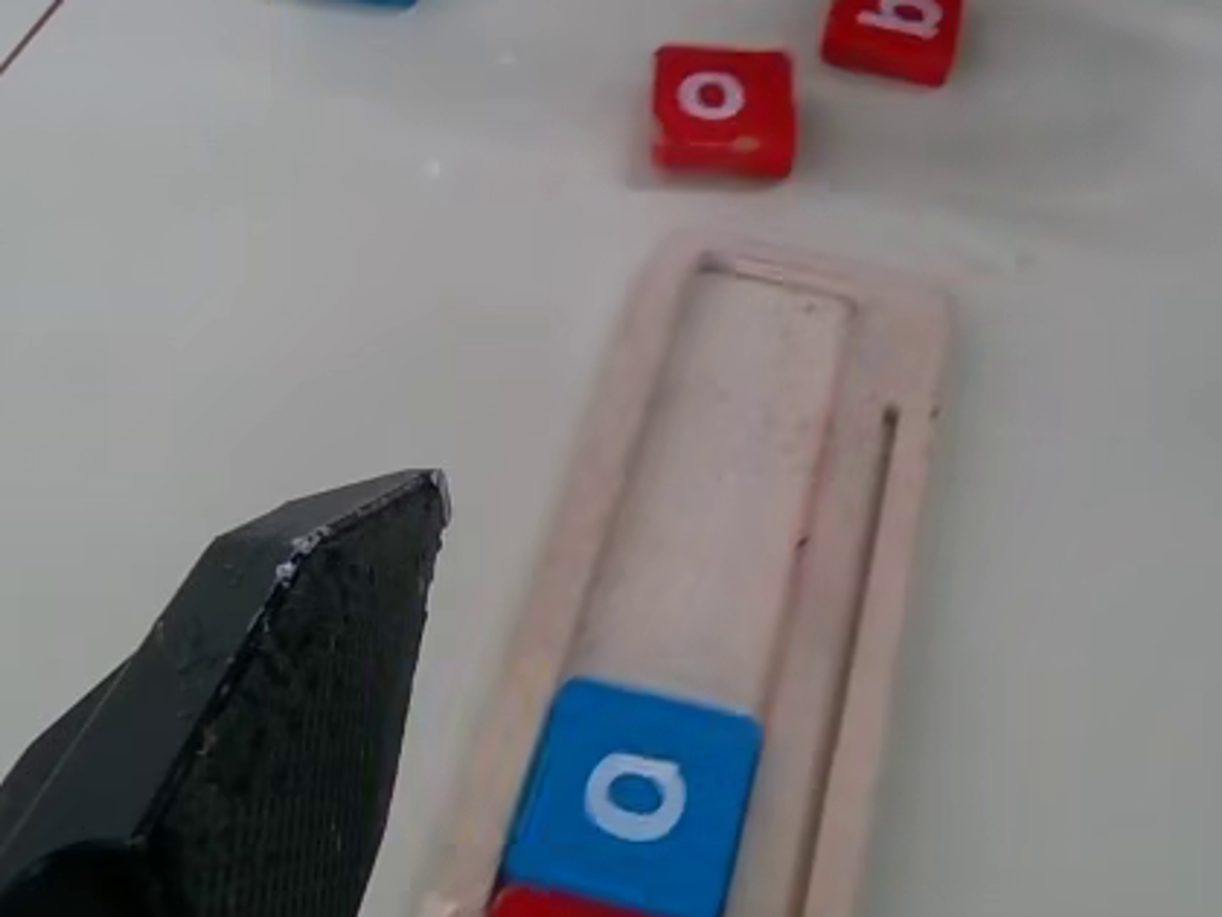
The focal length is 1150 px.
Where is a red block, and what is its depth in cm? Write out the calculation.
Position in the image: (894, 18)
Opposite edges: (833, 5), (958, 34)
Apparent size = √((958 − 833)² + (34 − 5)²) = 128 px
True size ≈ 2.9 cm
Distance = focal length × true size / apparent size = 1150 × 2.9 / 128 = 26.1 cm
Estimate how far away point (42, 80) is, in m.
0.24
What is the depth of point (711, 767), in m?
0.17
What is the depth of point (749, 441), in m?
0.20
